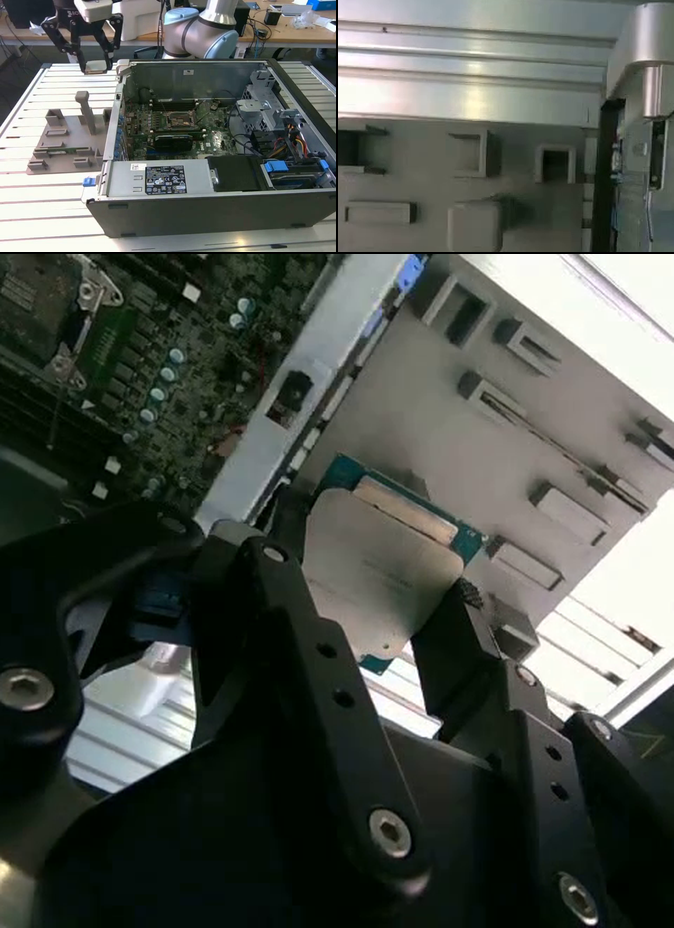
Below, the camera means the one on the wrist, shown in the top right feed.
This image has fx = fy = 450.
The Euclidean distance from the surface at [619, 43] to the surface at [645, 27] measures 48 mm.
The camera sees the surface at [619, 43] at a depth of 272 mm.
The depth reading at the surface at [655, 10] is 222 mm.
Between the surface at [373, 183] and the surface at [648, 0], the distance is 287 mm.
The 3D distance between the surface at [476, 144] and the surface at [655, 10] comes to 206 mm.
